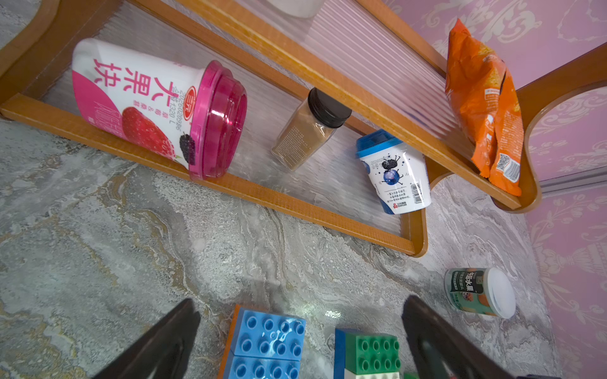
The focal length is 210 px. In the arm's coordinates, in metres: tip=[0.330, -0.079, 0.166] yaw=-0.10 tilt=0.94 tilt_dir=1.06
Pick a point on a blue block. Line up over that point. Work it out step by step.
Blue block: at (268, 336)
Spot straight below the gripper: (229, 287)
Offset right in the picture ≈ 0.031 m
Offset up in the picture ≈ -0.036 m
Picture right, in the arm's axes = (cos(yaw), sin(yaw)) = (cos(-0.10), sin(-0.10)) = (0.995, -0.100)
Picture up, in the arm's axes = (-sin(yaw), cos(yaw)) = (0.100, 0.995)
Move = offset right * picture right + offset up * picture up = 0.031 * (0.995, -0.100) + (-0.036) * (0.100, 0.995) = (0.027, -0.039) m
Goal = tip + move = (0.330, -0.079) + (0.027, -0.039) = (0.357, -0.118) m
Distance to move = sqrt(0.027^2 + (-0.039)^2) = 0.047 m
Lined up before the move (within 0.02 m)? 0.047 >= 0.02, so no
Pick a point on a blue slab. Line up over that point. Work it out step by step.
Blue slab: at (340, 332)
Spot straight below the gripper: (229, 287)
Offset right in the picture ≈ 0.133 m
Offset up in the picture ≈ -0.049 m
Picture right, in the arm's axes = (cos(yaw), sin(yaw)) = (cos(-0.10), sin(-0.10)) = (0.995, -0.100)
Picture up, in the arm's axes = (-sin(yaw), cos(yaw)) = (0.100, 0.995)
Move = offset right * picture right + offset up * picture up = 0.133 * (0.995, -0.100) + (-0.049) * (0.100, 0.995) = (0.127, -0.062) m
Goal = tip + move = (0.330, -0.079) + (0.127, -0.062) = (0.457, -0.141) m
Distance to move = sqrt(0.127^2 + (-0.062)^2) = 0.141 m
Lined up before the move (within 0.02 m)? 0.141 >= 0.02, so no
